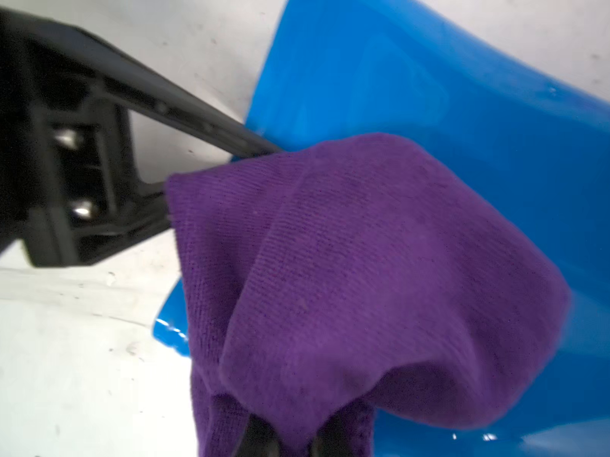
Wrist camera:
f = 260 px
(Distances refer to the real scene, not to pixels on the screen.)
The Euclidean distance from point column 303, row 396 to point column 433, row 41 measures 13.1 centimetres.
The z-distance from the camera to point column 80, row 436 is 14.4 centimetres.
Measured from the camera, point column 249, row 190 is 8.7 centimetres away.
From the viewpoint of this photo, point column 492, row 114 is 10.6 centimetres away.
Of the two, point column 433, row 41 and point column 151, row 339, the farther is point column 151, row 339.
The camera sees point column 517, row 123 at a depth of 10.5 centimetres.
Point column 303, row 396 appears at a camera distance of 5.7 centimetres.
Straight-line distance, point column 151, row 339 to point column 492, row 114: 19.1 centimetres.
